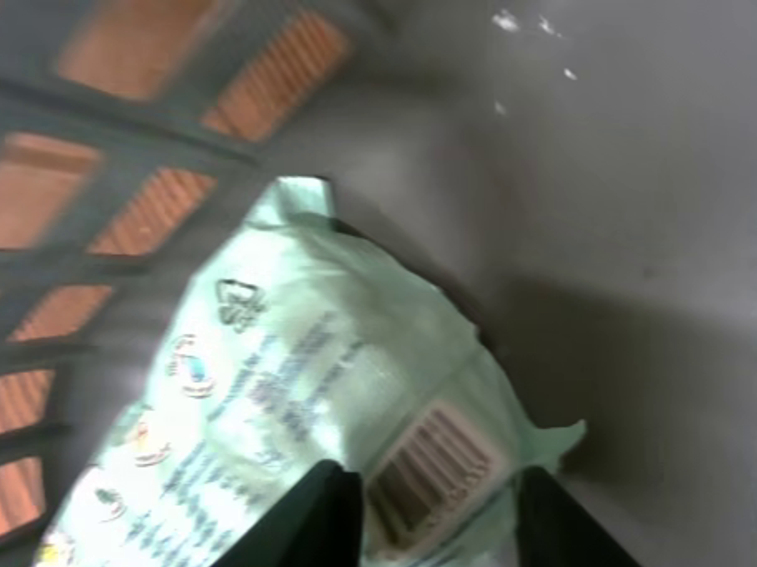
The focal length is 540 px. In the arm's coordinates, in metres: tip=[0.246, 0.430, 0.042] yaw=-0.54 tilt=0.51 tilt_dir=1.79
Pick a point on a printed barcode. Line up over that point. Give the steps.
Printed barcode: pixel (436, 474)
Going straight down, the gripper lands at: (428, 491)
Error right in the image ≈ 0.004 m
Error up in the image ≈ 0.006 m
Image right, in the arm's axes = (cos(yaw), sin(yaw)) = (cos(-0.54), sin(-0.54)) = (0.858, -0.514)
Image up, in the arm's axes = (-sin(yaw), cos(yaw)) = (0.514, 0.858)
Move = error right × image right + error up × image up = 0.004 × (0.858, -0.514) + 0.006 × (0.514, 0.858) = (0.007, 0.003) m
New position = tip + move = (0.246, 0.430) + (0.007, 0.003) = (0.253, 0.433) m
Distance to move = √(0.007² + 0.003²) = 0.008 m
Lined up to begin with (within 0.02 m)? 0.008 < 0.02, so yes
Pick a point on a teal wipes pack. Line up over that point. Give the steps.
Teal wipes pack: pixel (325, 364)
Going straight down, the gripper lands at: (428, 491)
Error right in the image ≈ -0.017 m
Error up in the image ≈ 0.022 m
Image right, in the arm's axes = (cos(yaw), sin(yaw)) = (cos(-0.54), sin(-0.54)) = (0.858, -0.514)
Image up, in the arm's axes = (-sin(yaw), cos(yaw)) = (0.514, 0.858)
Move = error right × image right + error up × image up = -0.017 × (0.858, -0.514) + 0.022 × (0.514, 0.858) = (-0.003, 0.028) m
New position = tip + move = (0.246, 0.430) + (-0.003, 0.028) = (0.243, 0.458) m
Distance to move = √((-0.003)² + 0.028²) = 0.028 m
Lined up to begin with (within 0.02 m)? 0.028 ≥ 0.02, so no
